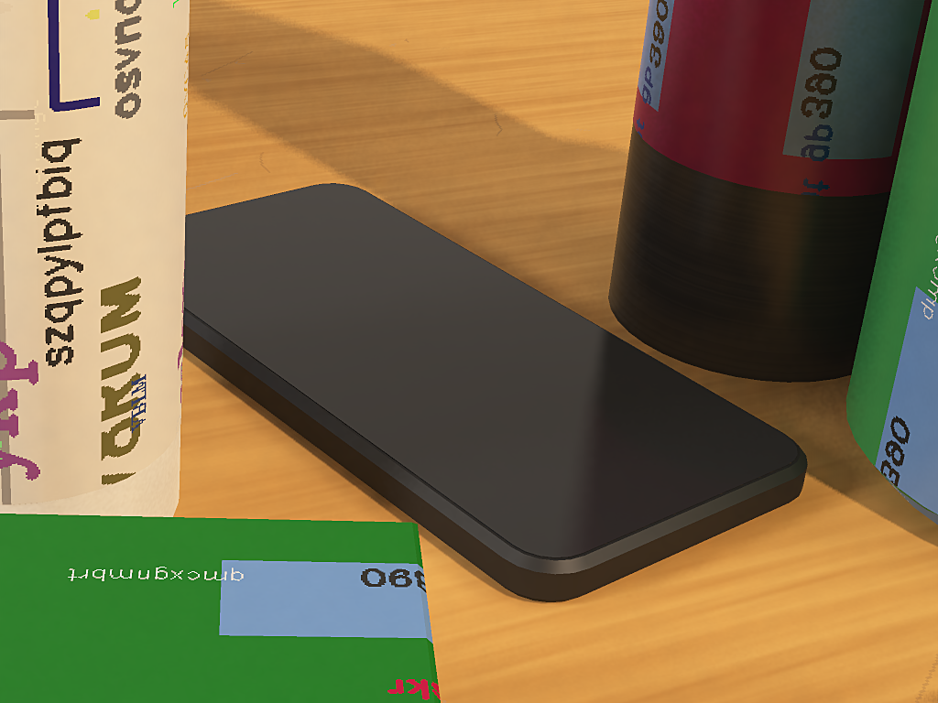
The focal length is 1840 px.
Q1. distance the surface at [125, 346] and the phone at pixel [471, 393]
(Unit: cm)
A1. 7.8cm

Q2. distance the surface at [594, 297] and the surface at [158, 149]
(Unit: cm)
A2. 14.4cm

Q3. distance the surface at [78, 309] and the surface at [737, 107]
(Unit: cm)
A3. 13.6cm

